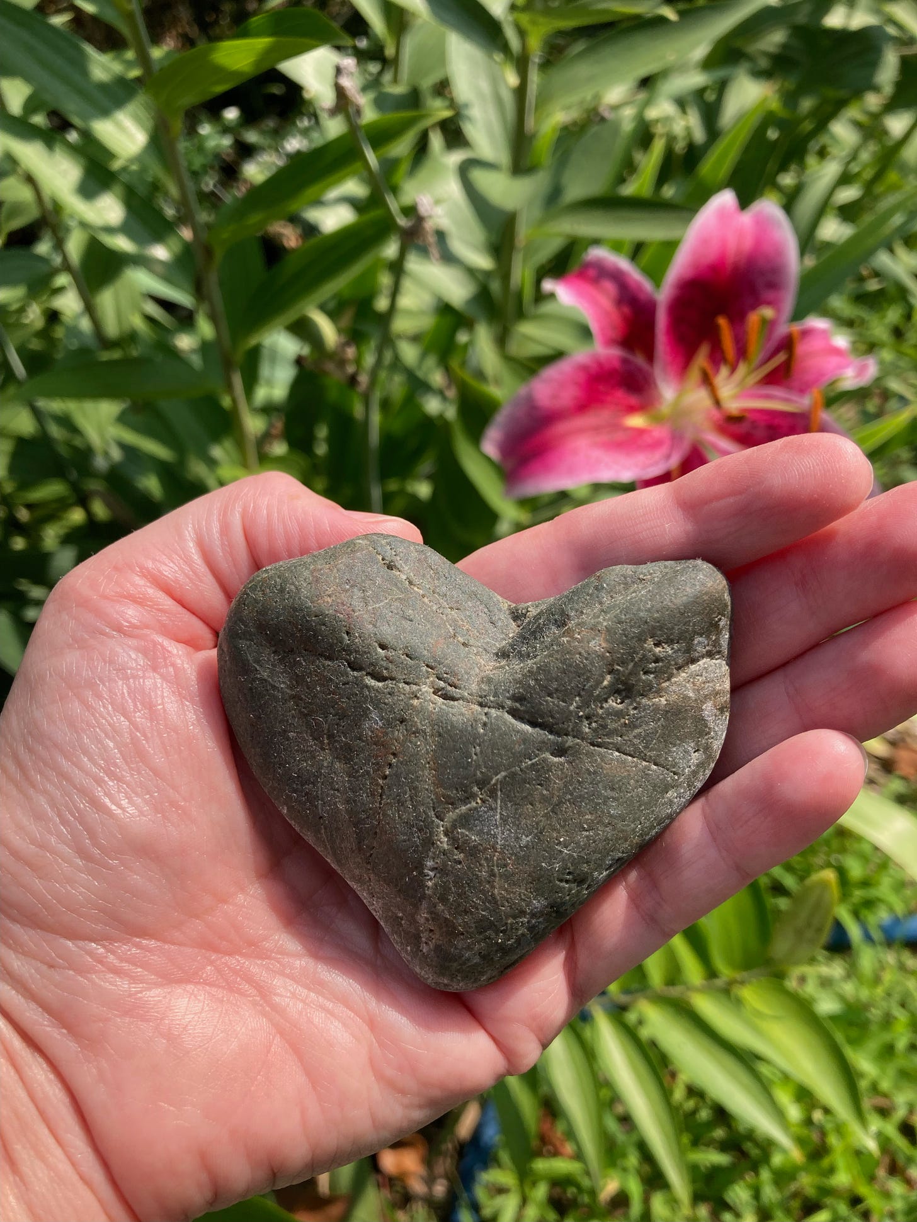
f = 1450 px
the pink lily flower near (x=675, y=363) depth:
0.601 meters
